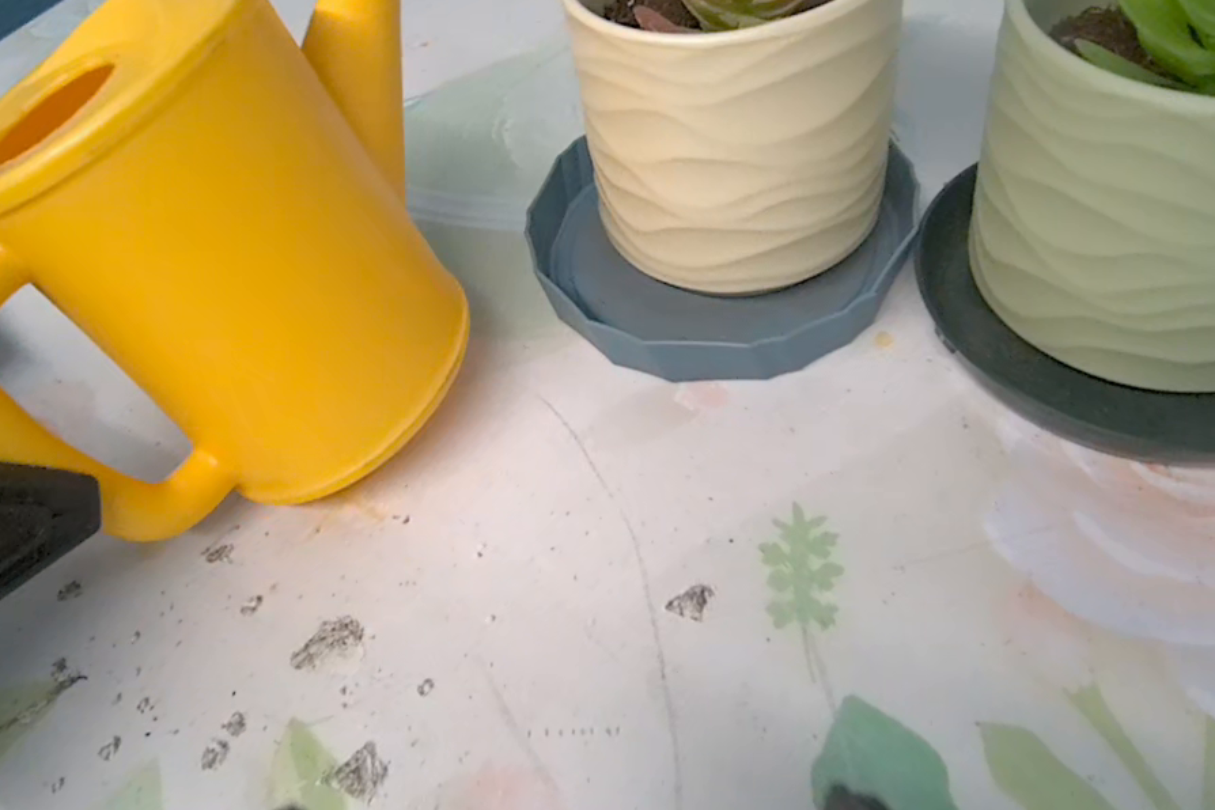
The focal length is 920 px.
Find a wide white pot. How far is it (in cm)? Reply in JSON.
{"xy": [740, 124], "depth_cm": 26.9}
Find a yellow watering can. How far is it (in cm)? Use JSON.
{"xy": [177, 180], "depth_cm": 21.5}
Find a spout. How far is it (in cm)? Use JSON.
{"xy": [349, 44], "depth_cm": 27.1}
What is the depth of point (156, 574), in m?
0.291
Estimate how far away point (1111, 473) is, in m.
0.258
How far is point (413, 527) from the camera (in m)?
0.287
